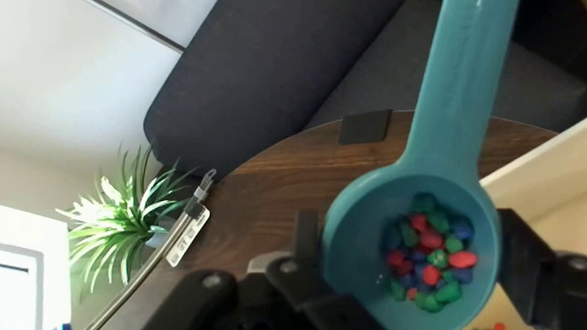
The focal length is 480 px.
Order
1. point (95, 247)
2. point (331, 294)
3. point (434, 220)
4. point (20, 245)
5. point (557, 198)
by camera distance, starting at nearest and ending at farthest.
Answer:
point (331, 294) < point (434, 220) < point (557, 198) < point (95, 247) < point (20, 245)

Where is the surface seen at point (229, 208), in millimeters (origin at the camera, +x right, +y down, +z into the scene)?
(-69, 47, 527)

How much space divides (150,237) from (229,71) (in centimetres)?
58.6

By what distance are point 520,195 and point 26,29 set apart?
1.785 m

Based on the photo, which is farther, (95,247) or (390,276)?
(95,247)

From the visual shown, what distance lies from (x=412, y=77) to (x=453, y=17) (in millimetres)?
1303

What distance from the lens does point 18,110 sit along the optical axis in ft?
5.864

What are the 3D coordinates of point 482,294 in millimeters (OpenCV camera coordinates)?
(61, 41, 150)

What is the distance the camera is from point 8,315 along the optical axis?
1469 mm

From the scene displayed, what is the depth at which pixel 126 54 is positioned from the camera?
1.806m

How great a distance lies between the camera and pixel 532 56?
3.780ft

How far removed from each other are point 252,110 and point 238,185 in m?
1.128

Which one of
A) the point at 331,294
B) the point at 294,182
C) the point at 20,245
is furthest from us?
the point at 20,245

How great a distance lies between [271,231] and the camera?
0.455 metres

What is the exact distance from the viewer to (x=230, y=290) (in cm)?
11.2

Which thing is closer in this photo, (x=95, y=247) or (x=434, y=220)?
(x=434, y=220)

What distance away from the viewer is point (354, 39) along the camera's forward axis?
1.599m

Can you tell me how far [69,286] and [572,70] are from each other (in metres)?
1.632

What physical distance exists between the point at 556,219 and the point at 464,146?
0.492 ft

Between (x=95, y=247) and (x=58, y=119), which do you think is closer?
(x=95, y=247)

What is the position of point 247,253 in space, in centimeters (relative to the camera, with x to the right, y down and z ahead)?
(-4.5, 8.7, 47.3)

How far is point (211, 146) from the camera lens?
1.675m

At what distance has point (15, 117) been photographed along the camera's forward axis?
1.795 metres
